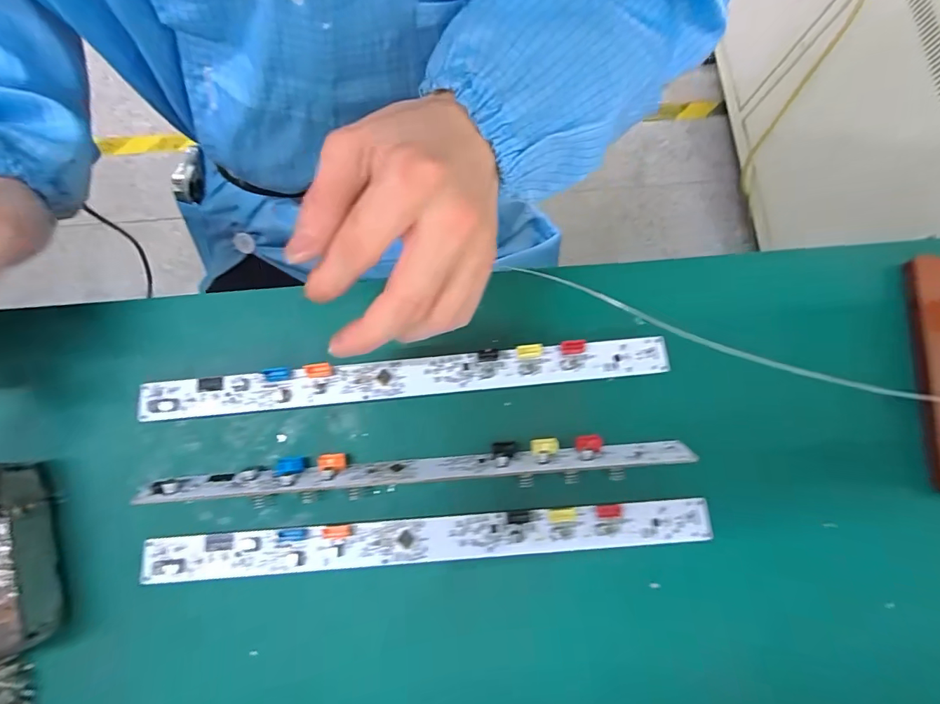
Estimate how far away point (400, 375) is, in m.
0.25
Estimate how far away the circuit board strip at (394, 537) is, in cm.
23.6
